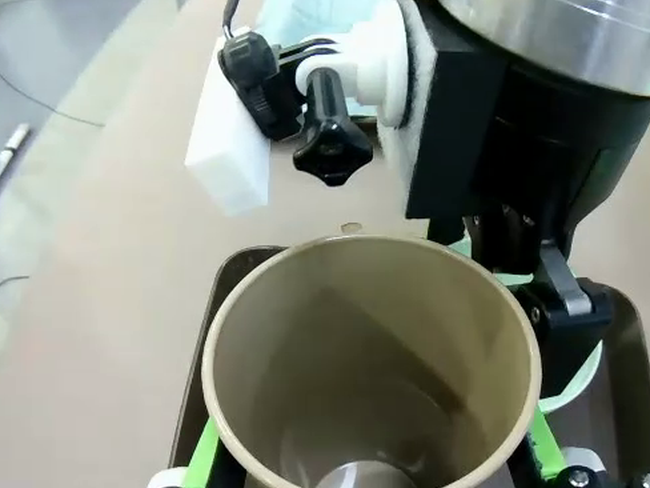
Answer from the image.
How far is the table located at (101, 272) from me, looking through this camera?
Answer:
327 mm
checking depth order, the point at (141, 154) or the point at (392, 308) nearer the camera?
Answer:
the point at (392, 308)
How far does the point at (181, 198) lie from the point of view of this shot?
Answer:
370 mm
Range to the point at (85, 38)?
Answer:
2211 mm
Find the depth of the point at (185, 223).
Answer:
356 mm
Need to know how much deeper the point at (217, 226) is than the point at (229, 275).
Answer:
52 mm
